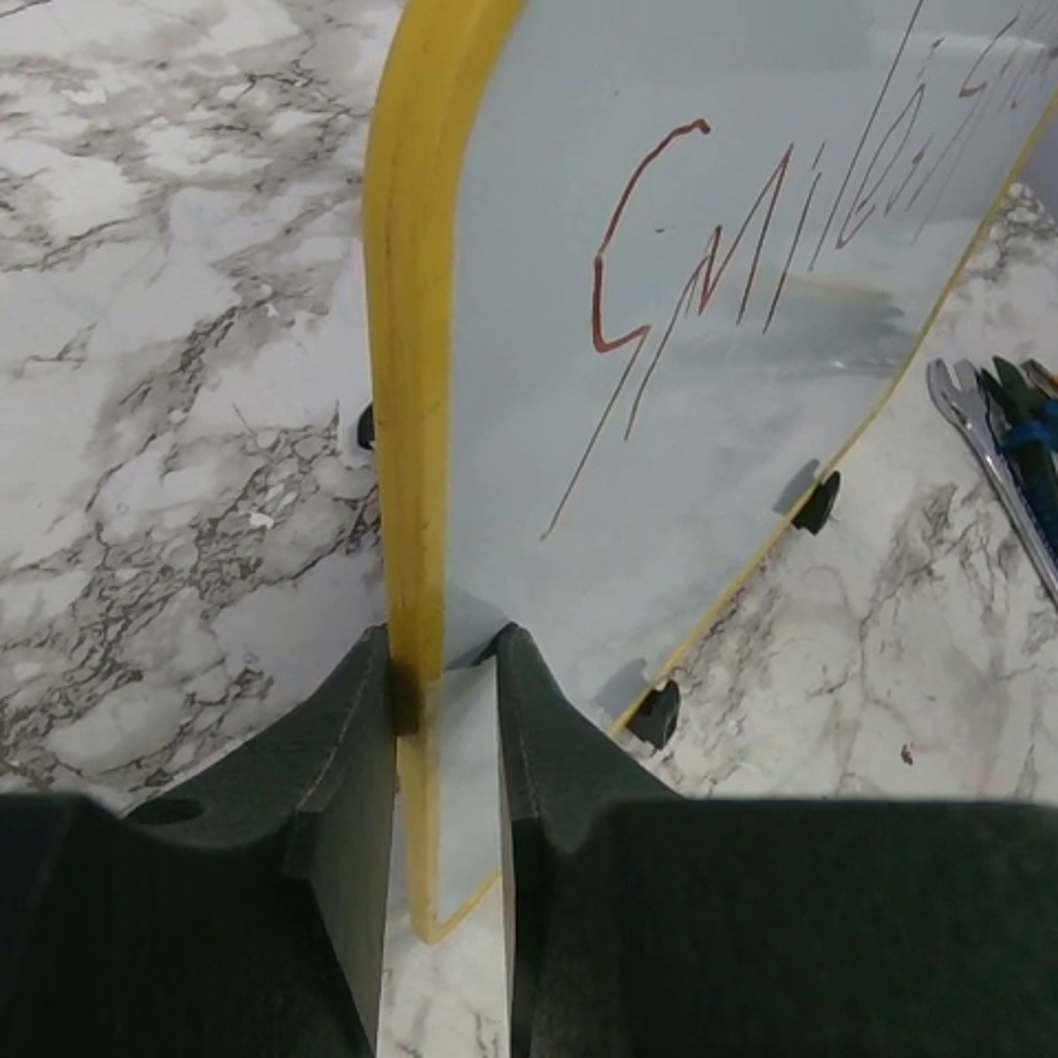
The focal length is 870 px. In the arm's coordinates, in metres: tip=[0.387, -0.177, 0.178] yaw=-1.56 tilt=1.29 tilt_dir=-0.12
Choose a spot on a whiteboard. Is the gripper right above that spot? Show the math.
Whiteboard: at (724, 203)
Going straight down, the gripper lands at: (448, 649)
Gap right in the picture: about 0.012 m
Gap up in the picture: about 0.046 m
Picture right, in the arm's axes = (cos(yaw), sin(yaw)) = (cos(-1.56), sin(-1.56)) = (0.011, -1.000)
Picture up, in the arm's axes = (-sin(yaw), cos(yaw)) = (1.000, 0.011)
Move = gap right * picture right + gap up * picture up = 0.012 * (0.011, -1.000) + 0.046 * (1.000, 0.011) = (0.046, -0.011) m
Goal = tip + move = (0.387, -0.177) + (0.046, -0.011) = (0.433, -0.188) m
Length of the move = sqrt(0.046^2 + (-0.011)^2) = 0.047 m
Lined up (within 0.02 m)? 0.047 >= 0.02, so no
